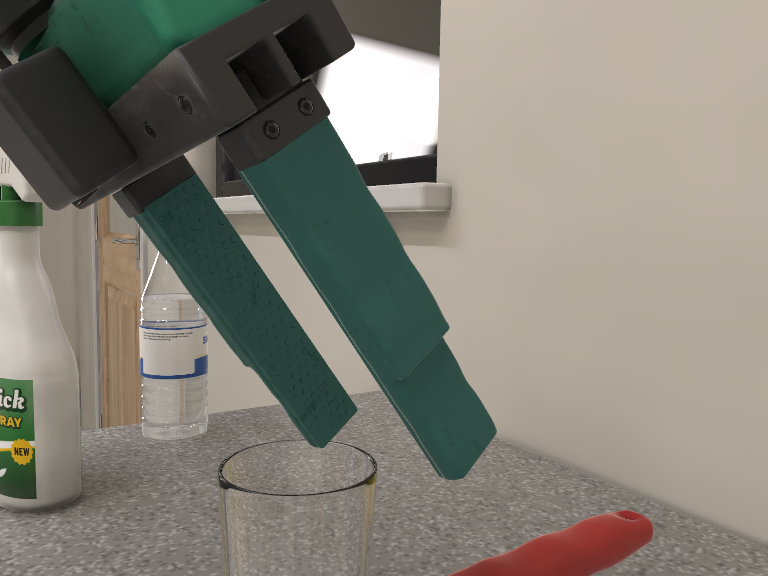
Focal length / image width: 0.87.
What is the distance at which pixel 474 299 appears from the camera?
711 mm

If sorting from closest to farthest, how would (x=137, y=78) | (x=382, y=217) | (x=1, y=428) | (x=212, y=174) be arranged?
(x=137, y=78), (x=382, y=217), (x=1, y=428), (x=212, y=174)

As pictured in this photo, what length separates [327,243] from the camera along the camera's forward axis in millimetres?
181

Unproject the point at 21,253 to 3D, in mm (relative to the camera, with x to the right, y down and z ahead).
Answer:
(-269, -26, 498)

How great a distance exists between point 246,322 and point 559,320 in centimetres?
41.0

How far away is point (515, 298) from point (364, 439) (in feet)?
0.67

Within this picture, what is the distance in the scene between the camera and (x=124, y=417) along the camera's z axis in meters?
2.36

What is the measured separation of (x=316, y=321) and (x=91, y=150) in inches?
33.80

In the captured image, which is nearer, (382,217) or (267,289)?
(382,217)

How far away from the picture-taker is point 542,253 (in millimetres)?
626

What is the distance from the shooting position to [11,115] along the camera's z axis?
6.70 inches

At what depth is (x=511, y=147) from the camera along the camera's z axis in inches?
25.82

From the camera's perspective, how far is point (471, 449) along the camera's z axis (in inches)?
8.54

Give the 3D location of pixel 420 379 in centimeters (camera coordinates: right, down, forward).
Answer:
(1.1, 2.8, 20.5)

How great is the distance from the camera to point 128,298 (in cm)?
226.1

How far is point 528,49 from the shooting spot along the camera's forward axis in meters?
0.63

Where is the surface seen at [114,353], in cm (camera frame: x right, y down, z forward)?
(-99.5, 24.2, 247.7)

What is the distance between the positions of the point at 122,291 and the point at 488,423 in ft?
7.65

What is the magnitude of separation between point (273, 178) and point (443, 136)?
0.60 meters

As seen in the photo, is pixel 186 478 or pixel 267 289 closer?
pixel 267 289

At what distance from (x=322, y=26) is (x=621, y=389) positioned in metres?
0.47

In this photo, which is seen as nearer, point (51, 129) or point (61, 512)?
point (51, 129)

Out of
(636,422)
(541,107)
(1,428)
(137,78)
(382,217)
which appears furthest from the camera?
(541,107)
